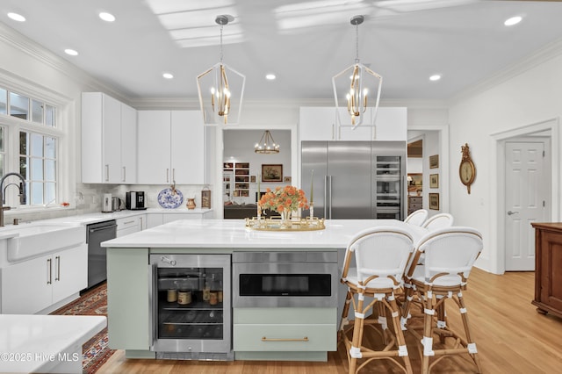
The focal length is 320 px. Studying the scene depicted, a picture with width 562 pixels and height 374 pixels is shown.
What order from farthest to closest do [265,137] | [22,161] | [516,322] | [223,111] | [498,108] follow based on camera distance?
[265,137]
[498,108]
[22,161]
[516,322]
[223,111]

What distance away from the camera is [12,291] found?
255 cm

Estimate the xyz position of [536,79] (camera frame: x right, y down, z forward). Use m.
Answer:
(3.01, -1.27, 3.74)

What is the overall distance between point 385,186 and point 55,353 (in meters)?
4.99

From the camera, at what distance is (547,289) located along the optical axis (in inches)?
119

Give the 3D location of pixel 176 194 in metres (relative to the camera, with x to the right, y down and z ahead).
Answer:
(-1.84, 0.13, 5.56)

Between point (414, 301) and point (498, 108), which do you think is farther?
point (498, 108)

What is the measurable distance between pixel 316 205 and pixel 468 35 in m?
2.94

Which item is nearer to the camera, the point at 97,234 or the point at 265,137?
the point at 97,234

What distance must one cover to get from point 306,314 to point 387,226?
0.82 m

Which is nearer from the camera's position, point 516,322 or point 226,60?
point 516,322

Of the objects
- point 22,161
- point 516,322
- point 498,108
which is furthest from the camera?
point 498,108

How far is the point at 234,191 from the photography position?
411 inches

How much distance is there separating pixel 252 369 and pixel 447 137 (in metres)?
5.17

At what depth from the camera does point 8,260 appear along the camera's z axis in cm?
249

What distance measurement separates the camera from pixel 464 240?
1986 millimetres

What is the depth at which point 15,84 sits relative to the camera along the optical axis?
3.30 m

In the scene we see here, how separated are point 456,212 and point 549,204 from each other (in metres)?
1.25

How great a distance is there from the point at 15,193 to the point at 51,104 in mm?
1193

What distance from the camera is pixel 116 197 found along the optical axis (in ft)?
16.2

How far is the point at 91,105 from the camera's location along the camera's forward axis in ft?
14.0

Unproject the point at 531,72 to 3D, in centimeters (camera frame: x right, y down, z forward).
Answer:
(300, -137, 379)

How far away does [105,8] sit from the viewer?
9.07 ft
